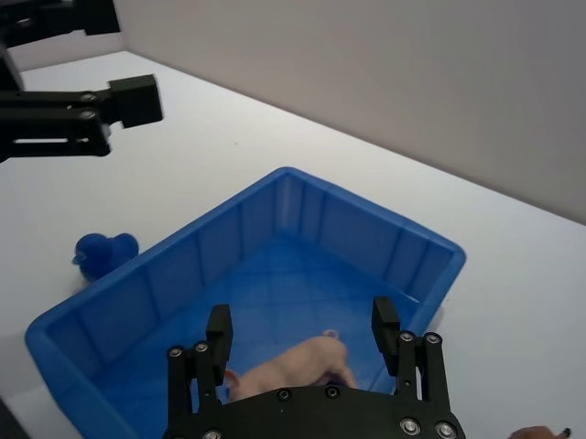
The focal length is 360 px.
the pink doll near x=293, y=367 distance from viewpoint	23.3 centimetres
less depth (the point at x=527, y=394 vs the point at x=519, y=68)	the point at x=527, y=394
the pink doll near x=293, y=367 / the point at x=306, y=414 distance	13.4 centimetres
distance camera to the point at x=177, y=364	14.2 centimetres
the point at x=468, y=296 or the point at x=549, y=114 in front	the point at x=468, y=296
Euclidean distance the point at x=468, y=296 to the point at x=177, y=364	27.9 centimetres
